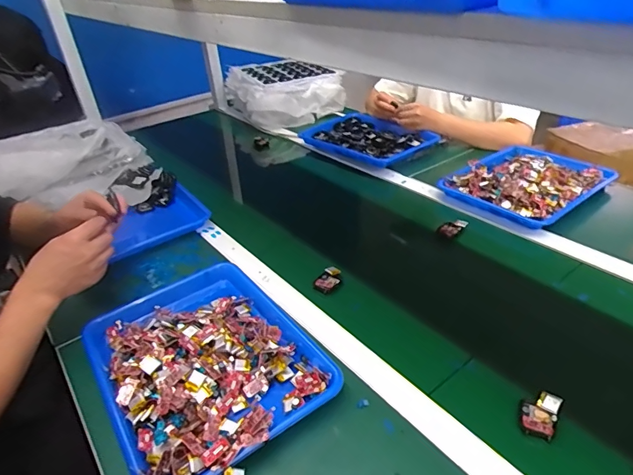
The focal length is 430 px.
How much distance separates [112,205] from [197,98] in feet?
5.020

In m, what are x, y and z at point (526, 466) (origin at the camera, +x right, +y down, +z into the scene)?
(0.221, 0.241, 0.454)

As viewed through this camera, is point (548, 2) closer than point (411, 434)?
Yes

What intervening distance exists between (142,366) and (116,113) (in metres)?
1.669

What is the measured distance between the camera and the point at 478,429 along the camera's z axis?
49.0cm

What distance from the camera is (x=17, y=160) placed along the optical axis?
93.5cm

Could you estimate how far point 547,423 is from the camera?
1.554ft

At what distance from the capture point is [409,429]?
0.493m

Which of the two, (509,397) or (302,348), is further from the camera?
(302,348)

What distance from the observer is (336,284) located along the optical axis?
0.692 metres

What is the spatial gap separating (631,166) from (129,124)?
233.1 cm

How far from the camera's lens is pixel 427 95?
4.278 ft

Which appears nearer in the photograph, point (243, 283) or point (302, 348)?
point (302, 348)

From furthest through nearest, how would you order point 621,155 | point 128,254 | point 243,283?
point 621,155 > point 128,254 > point 243,283

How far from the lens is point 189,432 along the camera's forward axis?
1.543 ft

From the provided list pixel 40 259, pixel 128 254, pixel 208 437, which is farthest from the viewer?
pixel 128 254

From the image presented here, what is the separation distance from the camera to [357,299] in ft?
2.203

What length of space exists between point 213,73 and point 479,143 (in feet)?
2.836

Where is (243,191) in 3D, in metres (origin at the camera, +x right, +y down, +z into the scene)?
(-0.264, -0.166, 1.557)

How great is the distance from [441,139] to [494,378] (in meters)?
0.740

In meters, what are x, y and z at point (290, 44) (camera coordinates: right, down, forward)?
(-0.028, -0.209, 0.466)

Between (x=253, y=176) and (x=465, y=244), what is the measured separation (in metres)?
0.955

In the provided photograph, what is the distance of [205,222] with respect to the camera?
0.875 meters
